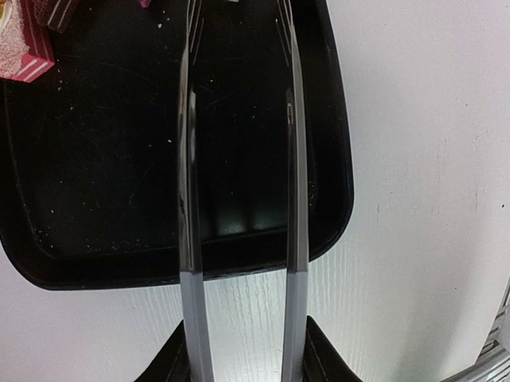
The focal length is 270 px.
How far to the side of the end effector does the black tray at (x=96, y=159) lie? Maybe 96 millimeters to the left.
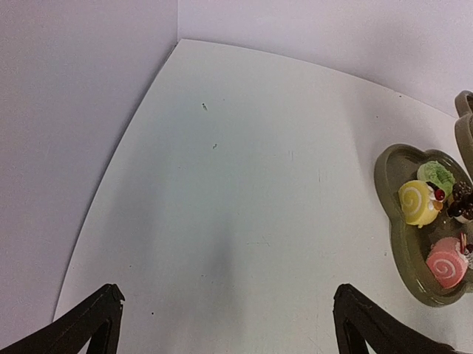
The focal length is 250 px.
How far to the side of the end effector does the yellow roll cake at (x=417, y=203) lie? Maybe 236 millimeters to the right.
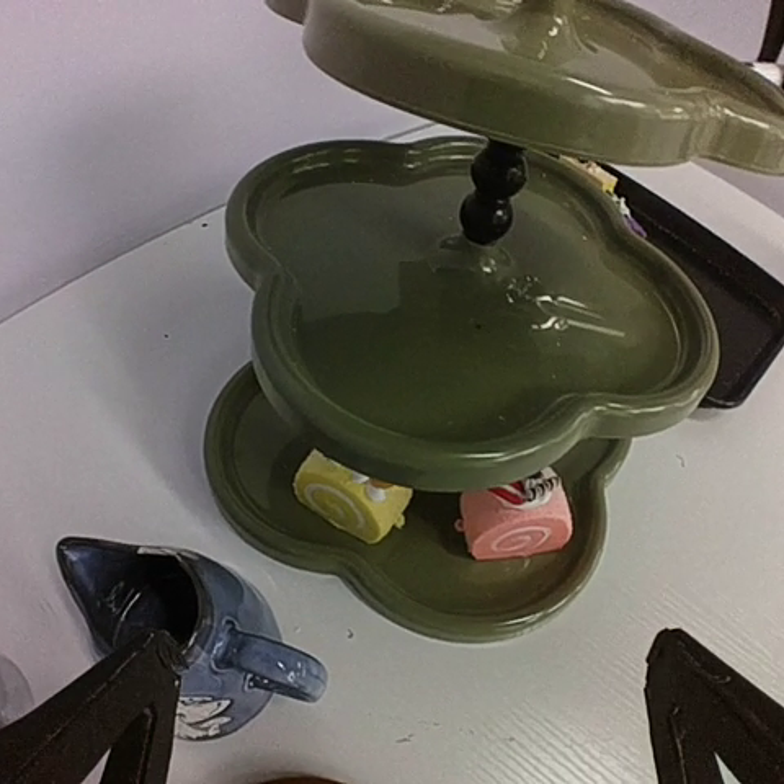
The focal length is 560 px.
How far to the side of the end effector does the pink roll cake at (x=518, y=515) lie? Maybe 51 millimeters to the right.
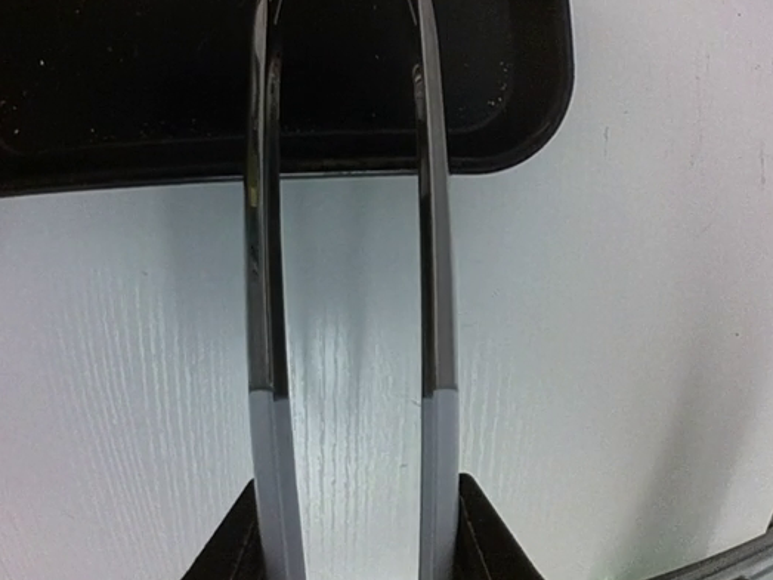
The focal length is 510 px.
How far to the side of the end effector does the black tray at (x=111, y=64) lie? Maybe 93 millimeters to the left.
